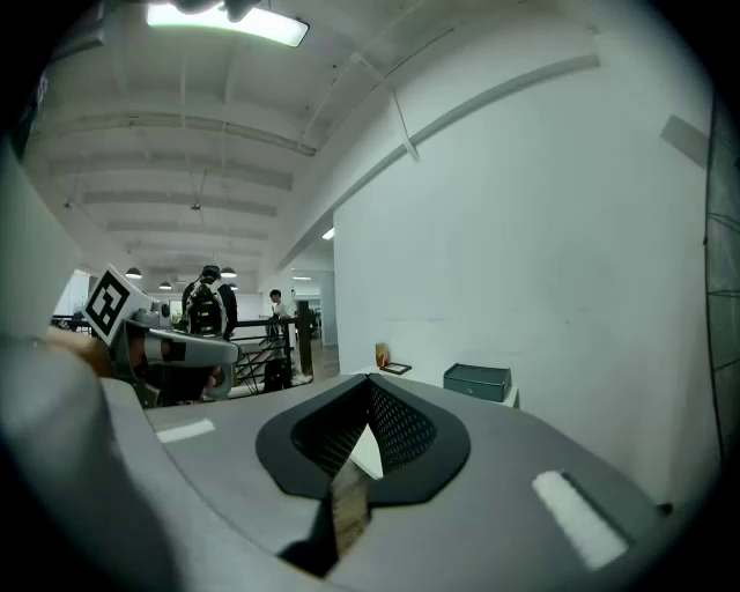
The distance from the camera to point (214, 230) is 400.5 cm.
The depth of point (390, 184) is 108.8 cm.
Looking through the camera, point (417, 324) is about 90.7 cm away.
In this image, the depth of point (250, 190) is roughly 315.0 cm.
The real-world distance between point (324, 260) and point (390, 184) is approximately 348.4 cm.
From where the picture was taken, point (324, 260) is about 431.1 cm away.
The estimated distance from point (450, 326) to point (250, 190) is 459.7 cm.
